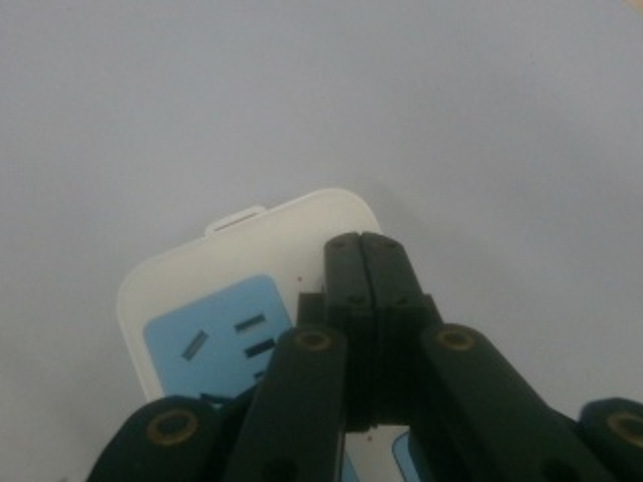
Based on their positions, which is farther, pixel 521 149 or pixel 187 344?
pixel 521 149

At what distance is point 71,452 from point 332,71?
0.493 ft

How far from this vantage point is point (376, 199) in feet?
0.492

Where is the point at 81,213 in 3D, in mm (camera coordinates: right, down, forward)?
(-79, -9, 143)

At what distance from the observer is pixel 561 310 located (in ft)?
0.480

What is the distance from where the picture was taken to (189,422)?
0.188 feet

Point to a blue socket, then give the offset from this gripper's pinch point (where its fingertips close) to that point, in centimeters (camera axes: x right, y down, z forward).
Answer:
(224, 340), offset (-3.3, 1.8, -0.3)

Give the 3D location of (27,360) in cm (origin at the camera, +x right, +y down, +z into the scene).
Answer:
(-9.1, 3.7, 13.4)

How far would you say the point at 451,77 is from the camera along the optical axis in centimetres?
16.0

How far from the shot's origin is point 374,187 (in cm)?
15.1

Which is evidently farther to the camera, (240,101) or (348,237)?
(240,101)

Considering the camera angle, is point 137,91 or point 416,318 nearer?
point 416,318

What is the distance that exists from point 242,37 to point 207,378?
4.71 inches

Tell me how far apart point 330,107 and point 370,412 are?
0.109 meters

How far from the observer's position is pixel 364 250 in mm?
107

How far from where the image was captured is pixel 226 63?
0.512 feet

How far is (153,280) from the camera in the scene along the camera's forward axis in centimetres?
11.2

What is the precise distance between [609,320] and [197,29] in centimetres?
17.7
